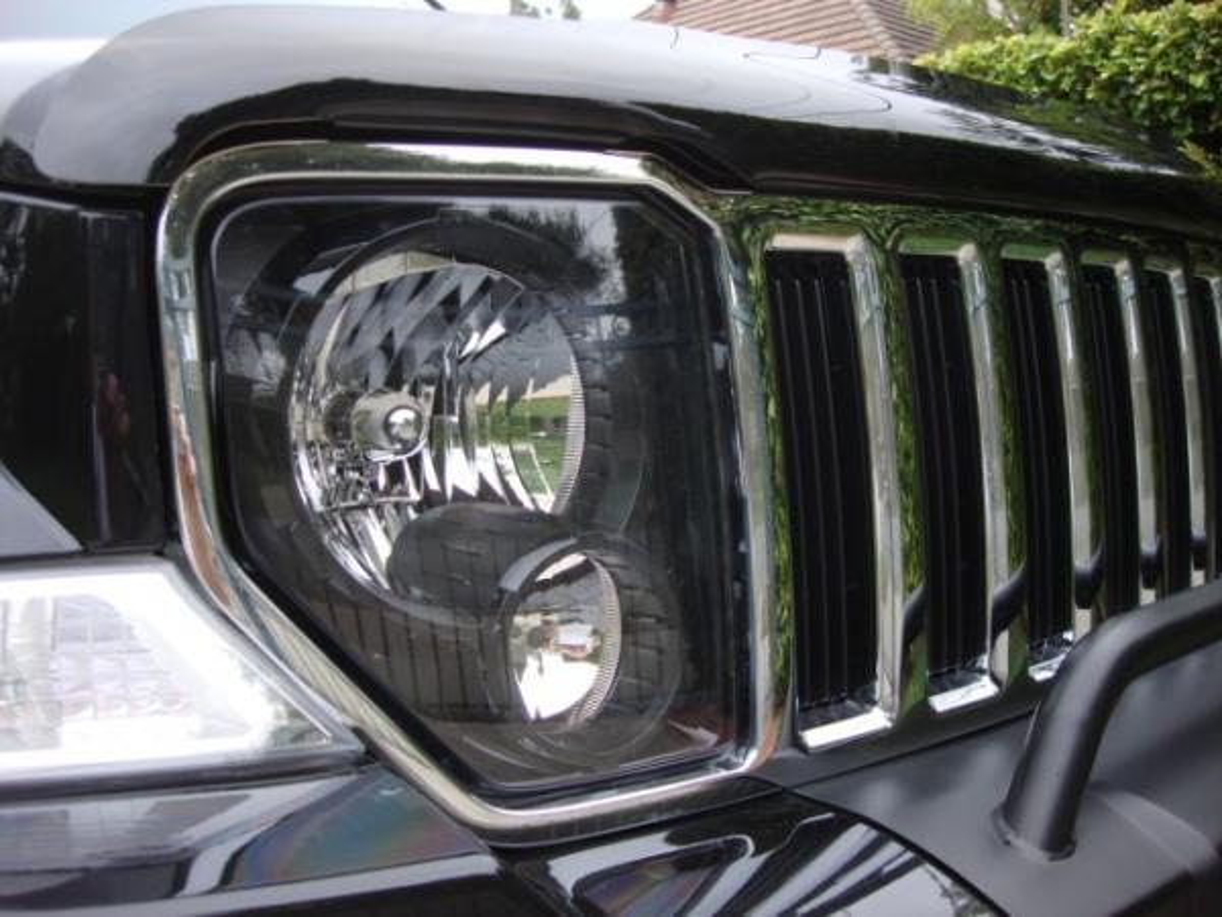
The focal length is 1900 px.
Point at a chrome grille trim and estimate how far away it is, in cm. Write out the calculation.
Pixel: (880, 481)
Edge pixels: (856, 233), (880, 730)
Apparent size = sqrt((880 - 856)^2 + (730 - 233)^2) = 498 px
Actual size ≈ 25.5 cm
Depth = focal length * actual size / apparent size = 1900 * 25.5 / 498 = 97.3 cm
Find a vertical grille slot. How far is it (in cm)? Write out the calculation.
Pixel: (823, 479)
Edge pixels: (811, 251), (840, 712)
Apparent size = sqrt((840 - 811)^2 + (712 - 251)^2) = 462 px
Actual size ≈ 23.7 cm
Depth = focal length * actual size / apparent size = 1900 * 23.7 / 462 = 97.5 cm
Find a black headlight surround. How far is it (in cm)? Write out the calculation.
Pixel: (719, 457)
Edge pixels: (280, 188), (750, 738)
Apparent size = sqrt((750 - 280)^2 + (738 - 188)^2) = 723 px
Actual size ≈ 34.8 cm
Depth = focal length * actual size / apparent size = 1900 * 34.8 / 723 = 91.5 cm
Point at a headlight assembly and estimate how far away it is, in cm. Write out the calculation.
Pixel: (491, 463)
Edge pixels: (312, 190), (671, 765)
Apparent size = sqrt((671 - 312)^2 + (765 - 190)^2) = 678 px
Actual size ≈ 31.6 cm
Depth = focal length * actual size / apparent size = 1900 * 31.6 / 678 = 88.6 cm
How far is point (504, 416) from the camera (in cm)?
89.3
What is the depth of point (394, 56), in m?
0.850
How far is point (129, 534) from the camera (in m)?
0.794
